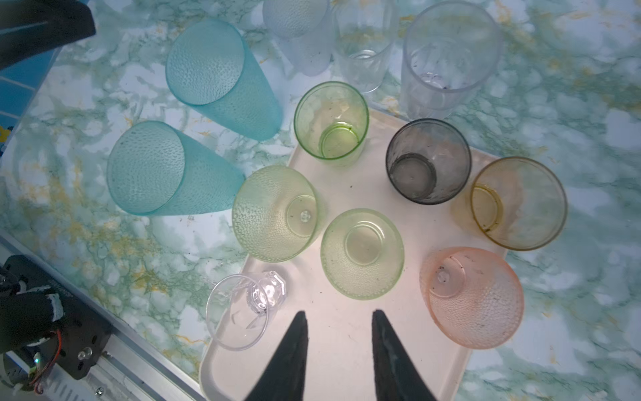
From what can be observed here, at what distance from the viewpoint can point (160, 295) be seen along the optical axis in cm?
30.3

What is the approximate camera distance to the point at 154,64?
1.154 ft

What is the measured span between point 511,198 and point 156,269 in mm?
449

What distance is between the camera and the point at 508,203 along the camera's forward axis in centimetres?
24.4

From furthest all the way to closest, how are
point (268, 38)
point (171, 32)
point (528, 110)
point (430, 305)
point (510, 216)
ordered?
point (171, 32), point (268, 38), point (528, 110), point (510, 216), point (430, 305)

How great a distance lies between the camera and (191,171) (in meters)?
0.20

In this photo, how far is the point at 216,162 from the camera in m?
0.24

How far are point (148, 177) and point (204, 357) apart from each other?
0.693 feet

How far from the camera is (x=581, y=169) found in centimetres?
25.7

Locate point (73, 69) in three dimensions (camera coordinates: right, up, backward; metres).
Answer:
(-0.436, 0.191, -0.370)

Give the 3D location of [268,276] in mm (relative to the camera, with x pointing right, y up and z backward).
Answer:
(-88, -98, -284)

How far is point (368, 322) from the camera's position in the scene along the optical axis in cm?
26.4

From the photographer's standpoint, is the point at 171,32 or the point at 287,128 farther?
the point at 171,32

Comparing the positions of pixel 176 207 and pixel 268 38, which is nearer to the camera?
pixel 176 207

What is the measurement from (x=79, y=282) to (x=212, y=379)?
0.779 ft

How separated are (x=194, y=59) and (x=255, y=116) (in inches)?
2.98

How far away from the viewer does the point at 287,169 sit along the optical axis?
0.638 ft

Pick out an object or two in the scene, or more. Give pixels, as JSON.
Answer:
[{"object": "amber glass", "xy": [518, 203]}, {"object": "grey glass", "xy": [428, 161]}, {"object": "pink glass", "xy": [471, 296]}]
